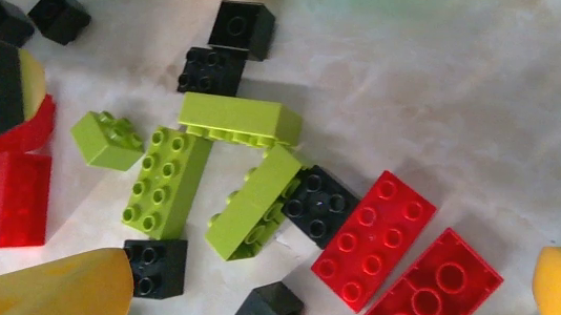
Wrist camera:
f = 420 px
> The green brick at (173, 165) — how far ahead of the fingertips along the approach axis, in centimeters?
13.8 cm
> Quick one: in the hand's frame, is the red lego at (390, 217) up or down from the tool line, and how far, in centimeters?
6.1 cm down
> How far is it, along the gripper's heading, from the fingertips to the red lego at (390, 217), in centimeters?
9.0 cm
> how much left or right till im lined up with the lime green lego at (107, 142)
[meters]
0.138 m left
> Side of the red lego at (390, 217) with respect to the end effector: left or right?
right
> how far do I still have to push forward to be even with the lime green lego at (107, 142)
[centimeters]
15.2 cm
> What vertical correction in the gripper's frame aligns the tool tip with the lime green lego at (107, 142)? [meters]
0.054 m down
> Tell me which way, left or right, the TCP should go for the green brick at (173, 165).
left
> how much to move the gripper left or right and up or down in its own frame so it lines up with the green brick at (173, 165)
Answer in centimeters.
9.3 cm left, 6.2 cm down
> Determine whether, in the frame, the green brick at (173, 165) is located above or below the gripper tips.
above
